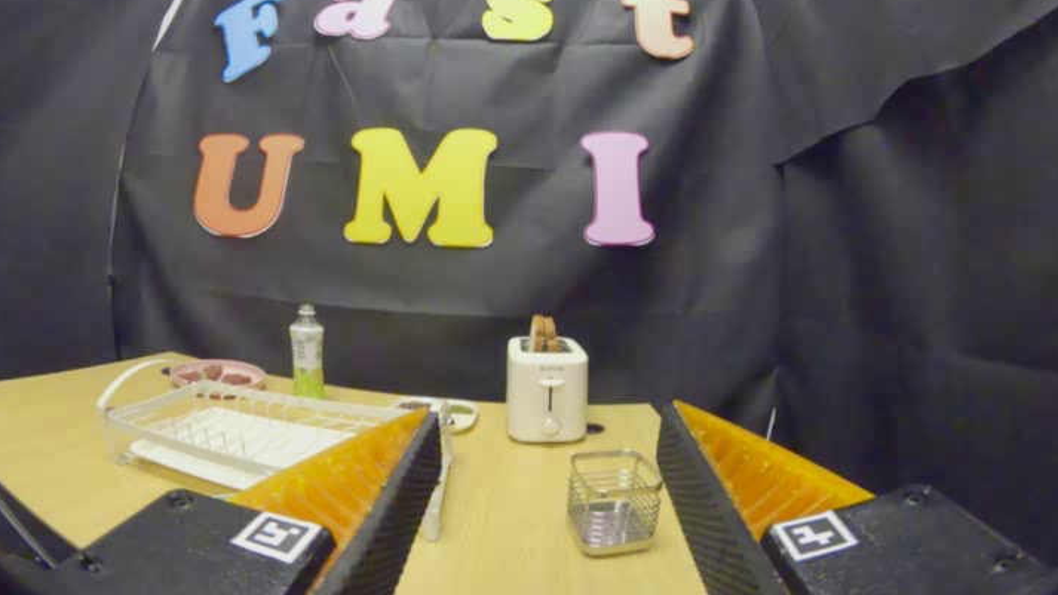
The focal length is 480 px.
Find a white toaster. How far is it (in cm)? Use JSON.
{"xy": [546, 390], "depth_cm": 68.1}
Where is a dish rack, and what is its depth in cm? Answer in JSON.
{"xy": [230, 428], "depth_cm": 49.7}
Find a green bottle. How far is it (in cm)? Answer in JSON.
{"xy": [307, 352], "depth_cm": 74.2}
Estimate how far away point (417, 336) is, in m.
1.02
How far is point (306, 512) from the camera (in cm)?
7.3
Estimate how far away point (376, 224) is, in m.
1.05
